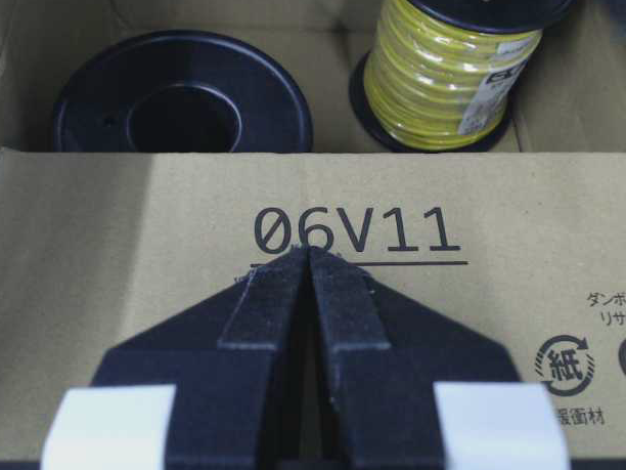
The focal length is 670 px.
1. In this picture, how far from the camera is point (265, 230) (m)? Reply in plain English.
Point (265, 230) is at a depth of 0.170 m.
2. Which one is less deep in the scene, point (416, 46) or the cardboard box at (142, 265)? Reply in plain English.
Checking point (416, 46) against the cardboard box at (142, 265), the one with less depth is the cardboard box at (142, 265).
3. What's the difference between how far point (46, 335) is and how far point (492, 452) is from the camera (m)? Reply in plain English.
The extra depth of point (46, 335) over point (492, 452) is 0.076 m.
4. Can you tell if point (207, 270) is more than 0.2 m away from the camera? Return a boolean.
False
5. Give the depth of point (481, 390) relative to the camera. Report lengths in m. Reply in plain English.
Along the camera's viewing axis, point (481, 390) is 0.083 m out.
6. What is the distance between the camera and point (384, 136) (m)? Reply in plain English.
The camera depth at point (384, 136) is 0.302 m.
